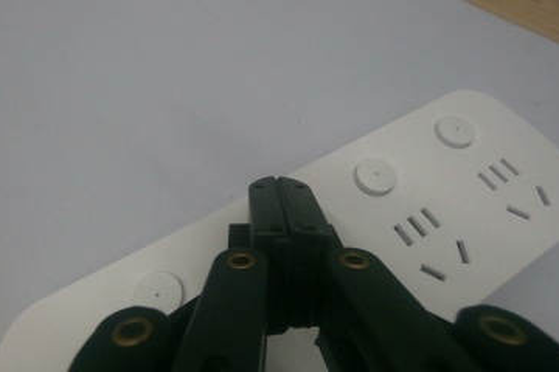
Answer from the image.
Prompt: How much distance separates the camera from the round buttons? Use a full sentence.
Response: The round buttons are at a depth of 0.120 metres.

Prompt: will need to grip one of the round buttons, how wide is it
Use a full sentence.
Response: To fit around one of the round buttons, the fingers should spread 0.015 metres.

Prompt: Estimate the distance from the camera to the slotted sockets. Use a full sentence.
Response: The range from the camera to the slotted sockets is 0.111 metres.

